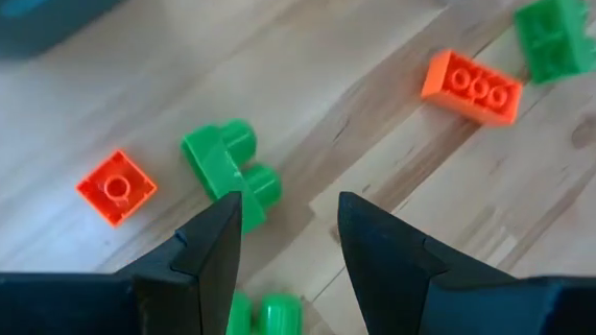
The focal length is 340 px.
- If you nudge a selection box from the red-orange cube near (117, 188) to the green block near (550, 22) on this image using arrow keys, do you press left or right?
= right
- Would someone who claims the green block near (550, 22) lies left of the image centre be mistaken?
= yes
